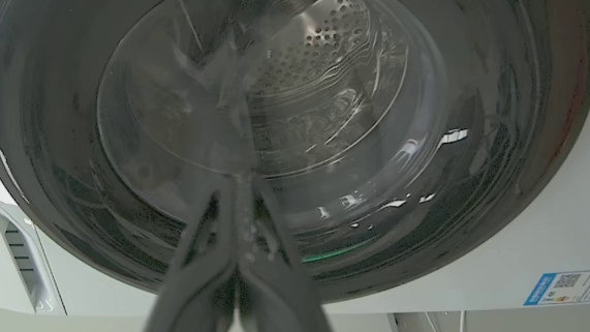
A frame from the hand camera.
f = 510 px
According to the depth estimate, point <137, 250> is 0.508 m from the camera.
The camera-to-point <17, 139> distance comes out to 0.387 m.
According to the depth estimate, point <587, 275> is 0.661 m from the camera.
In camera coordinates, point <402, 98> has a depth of 0.467 m.
